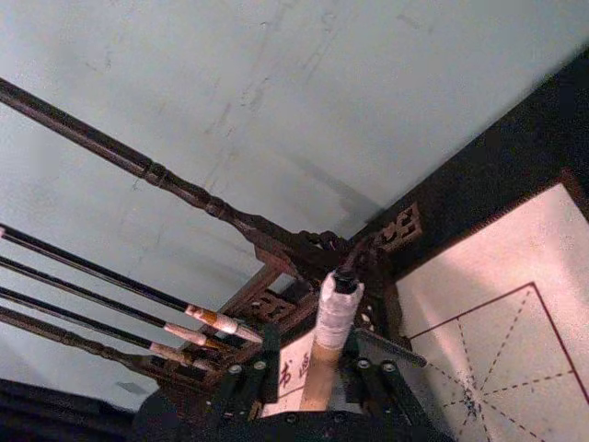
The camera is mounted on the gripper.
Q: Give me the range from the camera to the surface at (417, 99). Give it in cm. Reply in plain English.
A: Along the camera's viewing axis, the surface at (417, 99) is 28.9 centimetres out.
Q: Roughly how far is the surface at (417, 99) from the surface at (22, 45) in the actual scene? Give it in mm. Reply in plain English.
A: The actual distance between the surface at (417, 99) and the surface at (22, 45) is close to 313 millimetres.
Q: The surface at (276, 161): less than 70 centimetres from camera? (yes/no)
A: yes
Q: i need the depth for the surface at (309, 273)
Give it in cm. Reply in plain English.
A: The distance from the camera to the surface at (309, 273) is 24.4 centimetres.
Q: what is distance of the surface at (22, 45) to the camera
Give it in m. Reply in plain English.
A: The z-distance from the camera to the surface at (22, 45) is 0.280 metres.
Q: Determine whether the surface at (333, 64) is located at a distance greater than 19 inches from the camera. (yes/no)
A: no
